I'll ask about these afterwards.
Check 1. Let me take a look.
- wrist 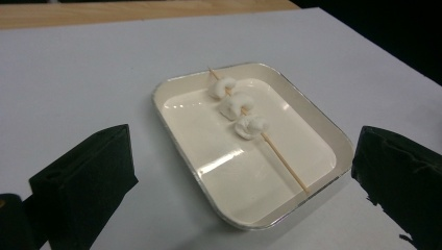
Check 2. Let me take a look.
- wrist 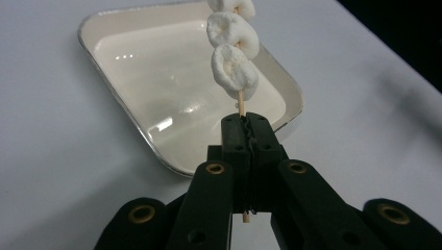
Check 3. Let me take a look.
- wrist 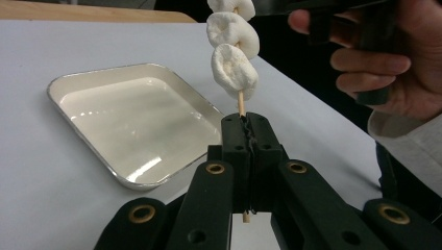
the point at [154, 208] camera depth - 0.058 m.
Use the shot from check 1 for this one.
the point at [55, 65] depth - 0.217 m.
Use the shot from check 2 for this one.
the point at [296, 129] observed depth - 0.213 m.
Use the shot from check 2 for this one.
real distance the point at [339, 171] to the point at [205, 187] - 0.183 m.
